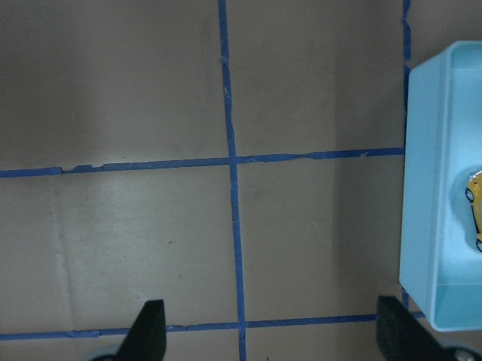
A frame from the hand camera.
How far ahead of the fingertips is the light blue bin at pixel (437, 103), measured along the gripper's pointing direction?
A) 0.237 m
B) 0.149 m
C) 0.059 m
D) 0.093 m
A
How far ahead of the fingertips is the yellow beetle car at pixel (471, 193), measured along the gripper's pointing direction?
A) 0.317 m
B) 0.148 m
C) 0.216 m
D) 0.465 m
A
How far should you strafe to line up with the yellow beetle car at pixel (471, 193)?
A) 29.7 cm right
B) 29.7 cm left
A
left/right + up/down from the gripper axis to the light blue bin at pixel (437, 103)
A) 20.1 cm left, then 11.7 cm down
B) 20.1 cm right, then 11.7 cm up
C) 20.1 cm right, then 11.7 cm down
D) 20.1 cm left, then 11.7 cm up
B
